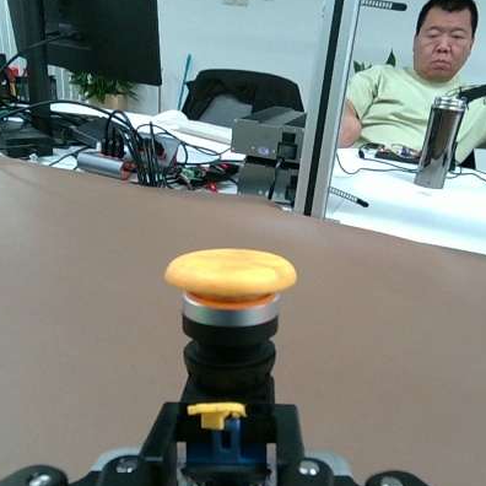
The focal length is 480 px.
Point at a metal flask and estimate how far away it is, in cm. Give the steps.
Position in the image: (436, 161)
Endpoints: (425, 139), (454, 145)
Apparent span = √((454 - 425)² + (145 - 139)²) = 30 px
Physical span ≈ 5.7 cm
Depth = focal length · physical span / apparent span = 480 · 5.7 / 30 = 91.2 cm
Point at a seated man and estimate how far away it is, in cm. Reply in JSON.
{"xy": [390, 100], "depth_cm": 146.0}
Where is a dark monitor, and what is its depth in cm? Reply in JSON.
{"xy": [103, 11], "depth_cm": 90.3}
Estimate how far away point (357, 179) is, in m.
0.956
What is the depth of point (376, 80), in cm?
149.6
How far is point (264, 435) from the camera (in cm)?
13.3
